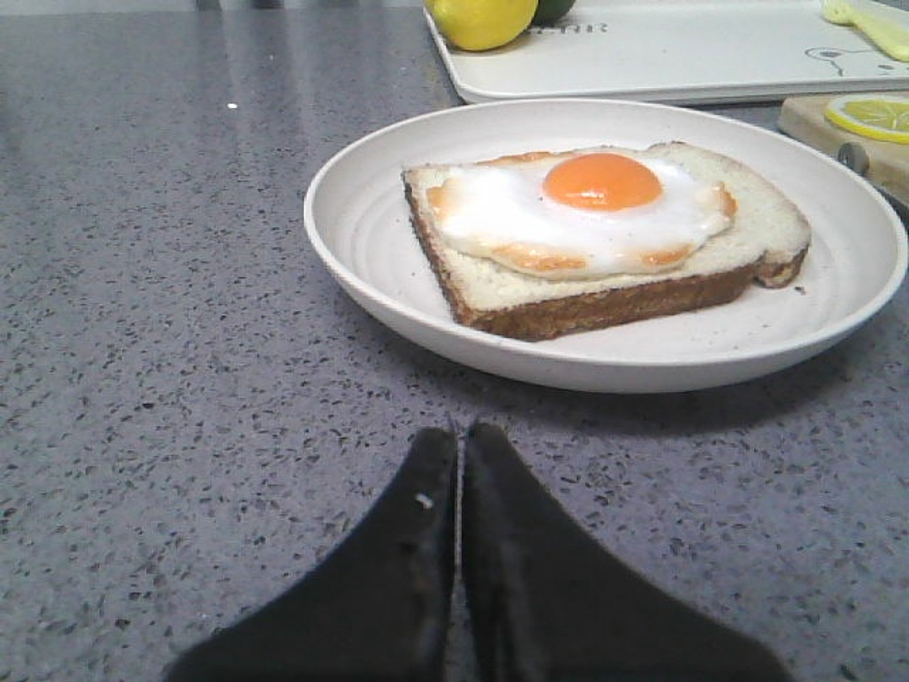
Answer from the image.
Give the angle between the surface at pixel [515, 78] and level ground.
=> 1°
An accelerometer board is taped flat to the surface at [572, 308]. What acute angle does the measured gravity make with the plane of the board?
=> 3°
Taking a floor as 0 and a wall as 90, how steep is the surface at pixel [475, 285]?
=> 2°
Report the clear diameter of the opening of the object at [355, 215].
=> 0.19 meters
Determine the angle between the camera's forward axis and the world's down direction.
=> 53°
